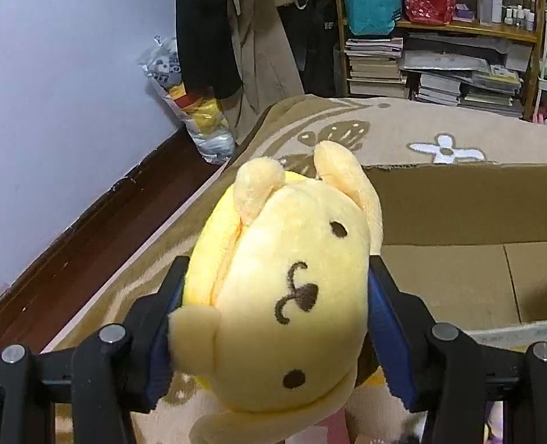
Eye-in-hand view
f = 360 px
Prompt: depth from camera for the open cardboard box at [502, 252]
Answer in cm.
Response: 31.6 cm

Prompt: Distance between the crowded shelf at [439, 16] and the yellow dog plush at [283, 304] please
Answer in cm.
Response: 114.9 cm

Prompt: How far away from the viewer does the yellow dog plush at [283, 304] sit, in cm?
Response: 9.3 cm

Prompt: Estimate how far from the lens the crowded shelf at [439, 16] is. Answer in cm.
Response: 88.6 cm

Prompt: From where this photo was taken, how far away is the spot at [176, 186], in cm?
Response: 131.5 cm

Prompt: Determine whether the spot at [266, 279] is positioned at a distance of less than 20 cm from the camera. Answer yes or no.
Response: Yes

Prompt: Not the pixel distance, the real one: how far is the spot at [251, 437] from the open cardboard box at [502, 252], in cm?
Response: 33.3 cm

